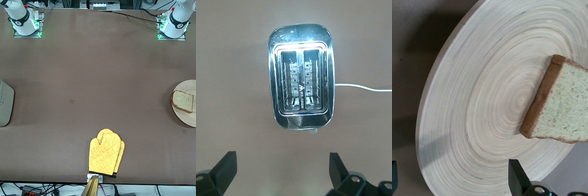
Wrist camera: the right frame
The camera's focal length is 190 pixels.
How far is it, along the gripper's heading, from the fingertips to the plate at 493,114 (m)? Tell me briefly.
The approach depth from the fingertips to the plate at 493,114 is about 0.067 meters.

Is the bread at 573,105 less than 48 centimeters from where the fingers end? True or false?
true

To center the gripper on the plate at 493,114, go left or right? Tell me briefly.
To grasp the plate at 493,114, the jaws have to slide right.

